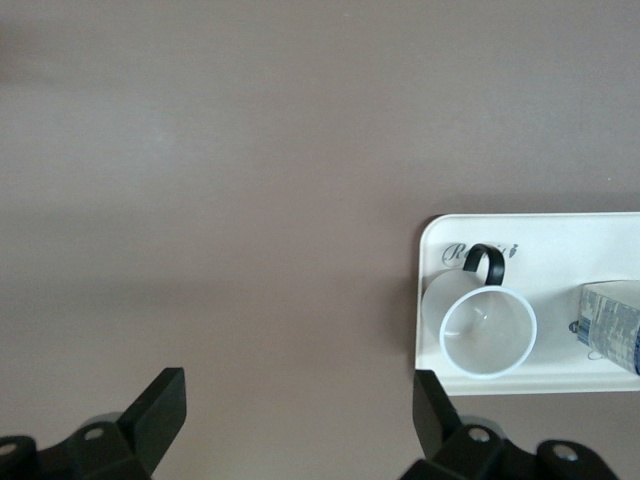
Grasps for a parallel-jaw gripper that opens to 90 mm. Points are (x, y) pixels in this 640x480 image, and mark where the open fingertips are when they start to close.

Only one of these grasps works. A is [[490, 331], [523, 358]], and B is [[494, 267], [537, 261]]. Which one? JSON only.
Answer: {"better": "A", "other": "finger_hits_object"}

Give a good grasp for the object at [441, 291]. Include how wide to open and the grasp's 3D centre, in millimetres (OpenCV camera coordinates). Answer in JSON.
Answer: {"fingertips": [[434, 271], [470, 306]], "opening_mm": 54, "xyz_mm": [131, 46, 391]}

